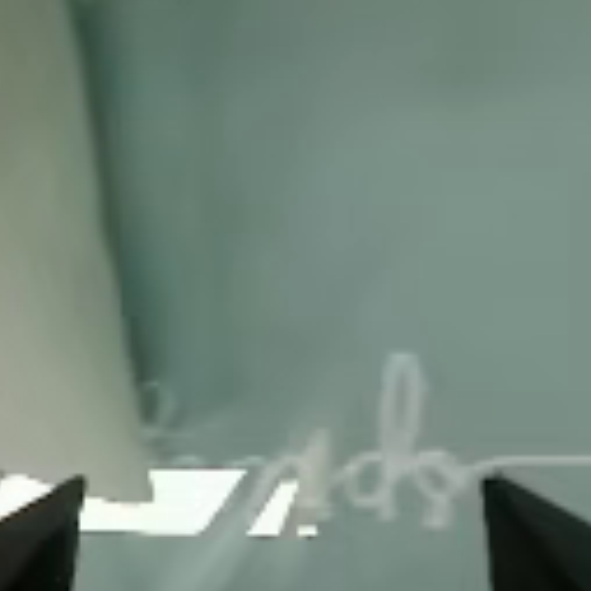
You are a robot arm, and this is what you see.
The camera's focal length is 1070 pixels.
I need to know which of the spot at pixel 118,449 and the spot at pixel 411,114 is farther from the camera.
the spot at pixel 118,449
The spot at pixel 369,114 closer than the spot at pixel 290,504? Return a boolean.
true
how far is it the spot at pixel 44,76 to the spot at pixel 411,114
8.1 cm
